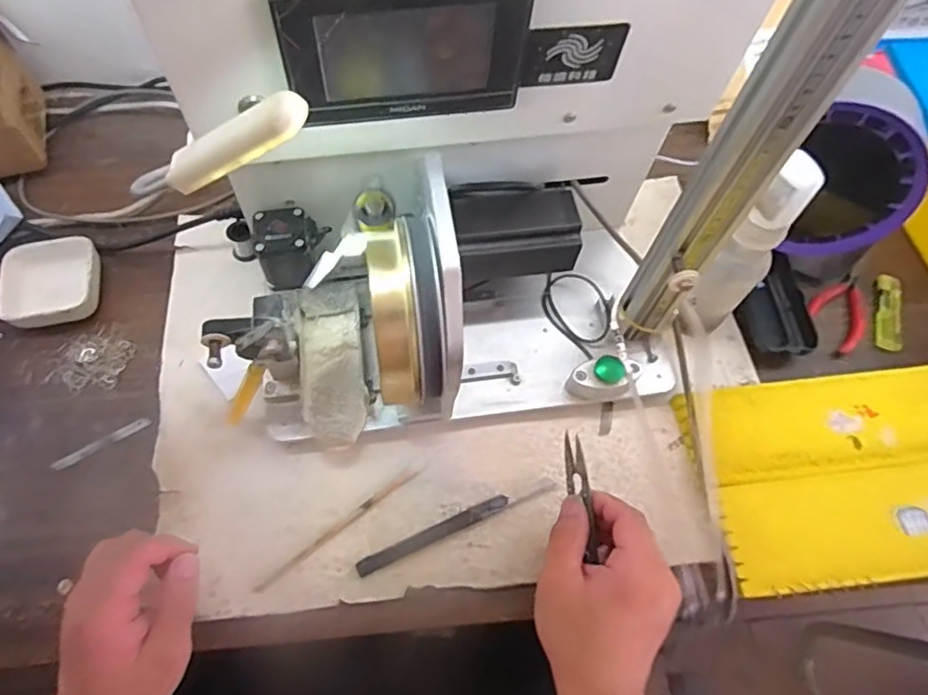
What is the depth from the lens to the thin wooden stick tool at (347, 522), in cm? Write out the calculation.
Opposite edges: (254, 590), (416, 468)
Real size parallel to the image plane ~ 16.2 cm
Apparent size = sqrt((416 - 254)**2 + (590 - 468)**2) = 203 px
Focal length ~ 600 px
Distance from the camera = focal length * real size / apparent size = 600 * 16.2 / 203 = 47.9 cm
